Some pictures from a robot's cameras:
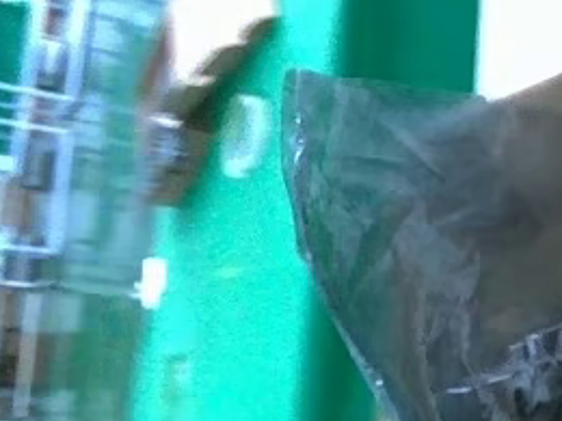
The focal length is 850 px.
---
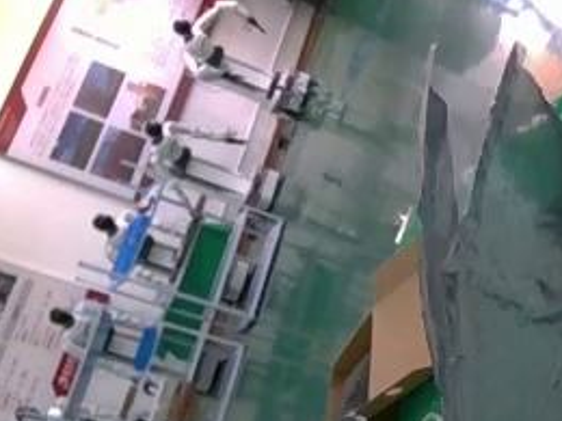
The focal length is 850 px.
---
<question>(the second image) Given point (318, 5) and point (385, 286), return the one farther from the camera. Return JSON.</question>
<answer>{"answer": "point (318, 5)"}</answer>
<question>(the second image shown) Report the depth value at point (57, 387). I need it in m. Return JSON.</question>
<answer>{"answer_m": 7.56}</answer>
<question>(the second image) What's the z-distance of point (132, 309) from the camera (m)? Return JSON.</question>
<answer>{"answer_m": 7.09}</answer>
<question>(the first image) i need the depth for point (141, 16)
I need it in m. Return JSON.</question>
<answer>{"answer_m": 5.23}</answer>
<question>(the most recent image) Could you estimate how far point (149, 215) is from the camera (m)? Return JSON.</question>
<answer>{"answer_m": 6.70}</answer>
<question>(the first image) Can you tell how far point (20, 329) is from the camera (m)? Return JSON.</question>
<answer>{"answer_m": 6.51}</answer>
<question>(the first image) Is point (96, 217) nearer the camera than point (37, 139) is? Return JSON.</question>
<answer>{"answer": true}</answer>
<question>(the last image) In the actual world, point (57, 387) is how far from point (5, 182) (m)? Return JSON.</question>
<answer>{"answer_m": 1.84}</answer>
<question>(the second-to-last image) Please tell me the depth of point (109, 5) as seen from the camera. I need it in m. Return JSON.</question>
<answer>{"answer_m": 6.13}</answer>
